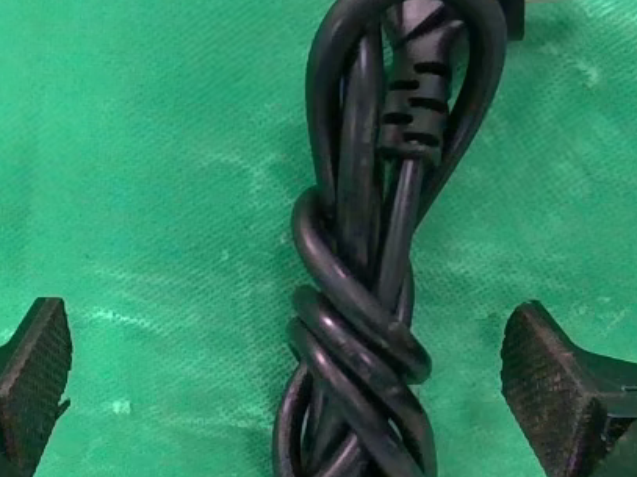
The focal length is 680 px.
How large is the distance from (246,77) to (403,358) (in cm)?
7.2

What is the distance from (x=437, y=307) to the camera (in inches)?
6.69

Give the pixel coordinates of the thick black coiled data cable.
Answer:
(363, 326)

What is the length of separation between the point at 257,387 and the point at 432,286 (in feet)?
0.16

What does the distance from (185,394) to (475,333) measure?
7.4cm

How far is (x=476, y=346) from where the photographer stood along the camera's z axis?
0.563ft

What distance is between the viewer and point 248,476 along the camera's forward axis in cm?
17.1

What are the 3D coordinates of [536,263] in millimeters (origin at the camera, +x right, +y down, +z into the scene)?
(51, 6, 169)

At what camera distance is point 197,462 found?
0.17m

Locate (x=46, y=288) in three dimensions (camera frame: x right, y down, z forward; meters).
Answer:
(-0.068, 0.013, 0.164)

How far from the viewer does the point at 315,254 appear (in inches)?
5.38

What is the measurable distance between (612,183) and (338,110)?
0.07m

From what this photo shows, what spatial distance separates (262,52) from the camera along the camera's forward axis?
0.16m

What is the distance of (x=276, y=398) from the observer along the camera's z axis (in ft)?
0.55

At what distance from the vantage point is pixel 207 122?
159mm
